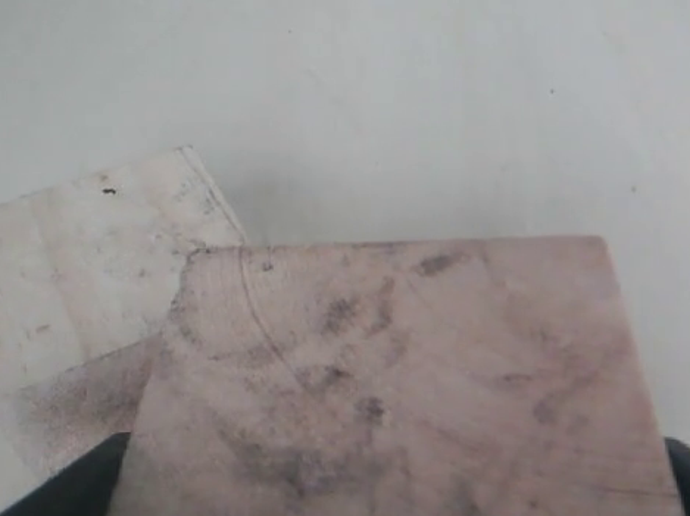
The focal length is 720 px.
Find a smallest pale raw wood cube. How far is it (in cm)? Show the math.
Location: (396, 462)
Endpoints: (127, 452), (664, 452)
Size in the image = 664 − 127 = 537 px
Actual size ≈ 7.3 cm
Depth = focal length × actual size ÷ size in the image = 720 × 7.3 ÷ 537 = 9.8 cm
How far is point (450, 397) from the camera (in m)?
0.098
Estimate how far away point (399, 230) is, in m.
0.252
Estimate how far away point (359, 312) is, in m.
0.110
